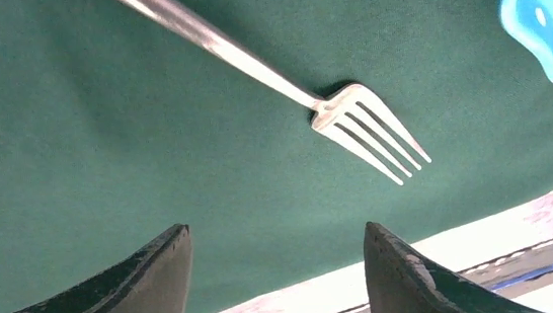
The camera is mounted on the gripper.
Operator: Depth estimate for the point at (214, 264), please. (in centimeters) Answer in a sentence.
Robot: The camera sees the point at (214, 264) at a depth of 23.4cm.
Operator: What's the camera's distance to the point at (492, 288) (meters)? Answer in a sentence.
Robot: The distance between the lens and the point at (492, 288) is 0.424m.
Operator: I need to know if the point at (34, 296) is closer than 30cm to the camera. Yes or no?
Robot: yes
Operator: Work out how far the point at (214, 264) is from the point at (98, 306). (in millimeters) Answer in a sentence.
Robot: In the real scene, the point at (214, 264) and the point at (98, 306) are separated by 157mm, point to point.
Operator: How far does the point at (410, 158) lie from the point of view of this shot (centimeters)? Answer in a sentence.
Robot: From the viewpoint of this photo, the point at (410, 158) is 22.0cm away.
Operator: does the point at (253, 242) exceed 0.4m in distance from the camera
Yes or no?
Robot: no
